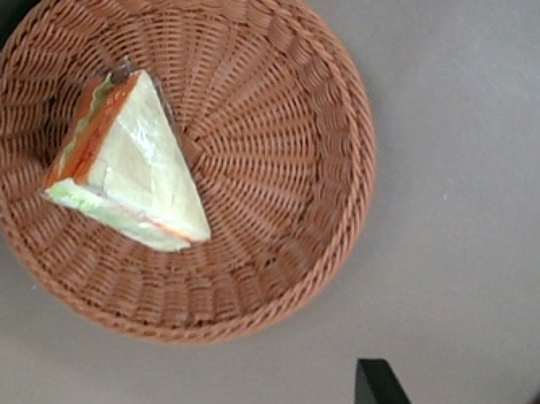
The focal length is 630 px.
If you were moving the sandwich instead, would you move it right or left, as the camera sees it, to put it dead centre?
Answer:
Right
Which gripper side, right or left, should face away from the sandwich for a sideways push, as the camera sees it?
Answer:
Right
